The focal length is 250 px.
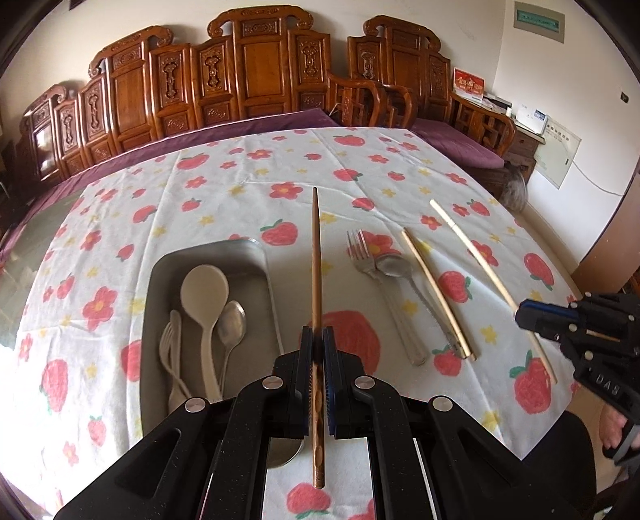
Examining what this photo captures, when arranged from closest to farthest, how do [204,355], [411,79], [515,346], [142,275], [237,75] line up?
[204,355] < [515,346] < [142,275] < [237,75] < [411,79]

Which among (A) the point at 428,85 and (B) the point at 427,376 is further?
(A) the point at 428,85

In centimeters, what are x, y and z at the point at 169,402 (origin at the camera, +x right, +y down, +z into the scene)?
(-13.1, 12.3, 16.2)

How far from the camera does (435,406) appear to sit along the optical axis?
0.204ft

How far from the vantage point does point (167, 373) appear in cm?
18.2

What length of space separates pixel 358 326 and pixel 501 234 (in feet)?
1.102

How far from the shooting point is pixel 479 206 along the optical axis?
1.374 ft

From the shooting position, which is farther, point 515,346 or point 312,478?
point 515,346

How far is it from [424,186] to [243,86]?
1.049m

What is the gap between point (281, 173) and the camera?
17.42 inches

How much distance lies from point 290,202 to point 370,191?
5.43 inches

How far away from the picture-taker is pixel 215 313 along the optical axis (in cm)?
22.8

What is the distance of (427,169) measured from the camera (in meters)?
0.499

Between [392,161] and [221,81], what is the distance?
998 mm

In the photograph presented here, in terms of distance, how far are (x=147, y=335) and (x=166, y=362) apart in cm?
3.2

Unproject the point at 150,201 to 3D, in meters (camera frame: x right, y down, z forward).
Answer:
(-0.321, -0.114, 0.387)

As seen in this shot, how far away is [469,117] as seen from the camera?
3.655 feet

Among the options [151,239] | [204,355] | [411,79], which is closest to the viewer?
[204,355]

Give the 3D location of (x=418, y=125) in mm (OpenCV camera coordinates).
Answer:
(489, -680, 1052)

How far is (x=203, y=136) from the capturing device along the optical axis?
90.7cm

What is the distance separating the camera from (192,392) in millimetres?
185

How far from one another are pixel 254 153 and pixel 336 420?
55.0 centimetres
